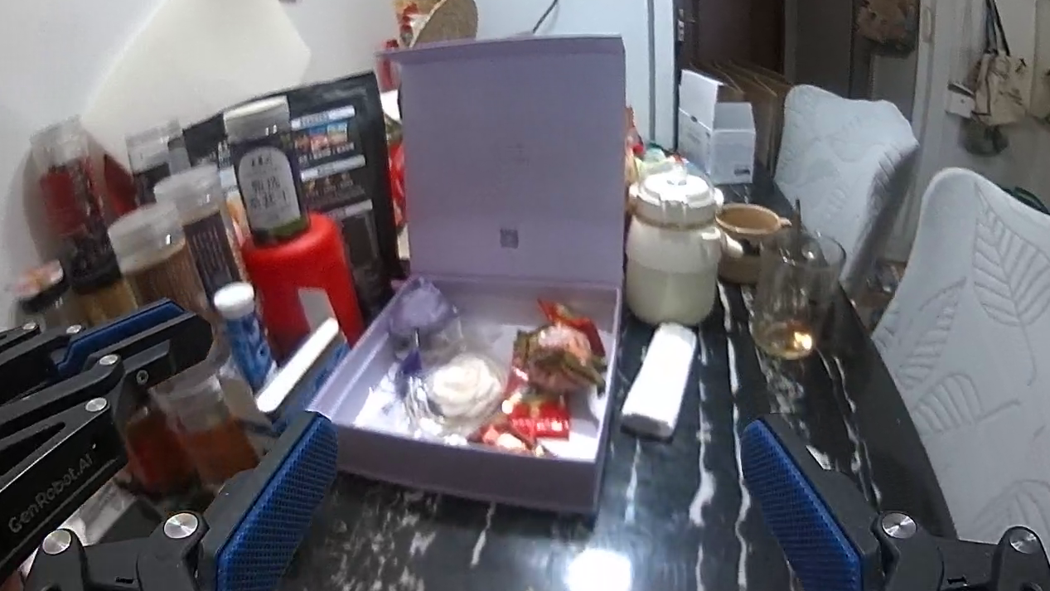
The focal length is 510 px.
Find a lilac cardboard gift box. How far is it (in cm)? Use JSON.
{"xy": [468, 453], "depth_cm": 32.1}
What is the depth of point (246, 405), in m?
0.31
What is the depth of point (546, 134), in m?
0.46
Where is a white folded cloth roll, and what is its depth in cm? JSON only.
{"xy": [659, 379], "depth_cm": 41.8}
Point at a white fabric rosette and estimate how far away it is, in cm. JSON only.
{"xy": [460, 385], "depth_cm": 41.7}
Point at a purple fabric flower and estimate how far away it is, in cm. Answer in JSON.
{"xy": [423, 306], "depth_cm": 47.3}
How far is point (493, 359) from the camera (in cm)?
44.6
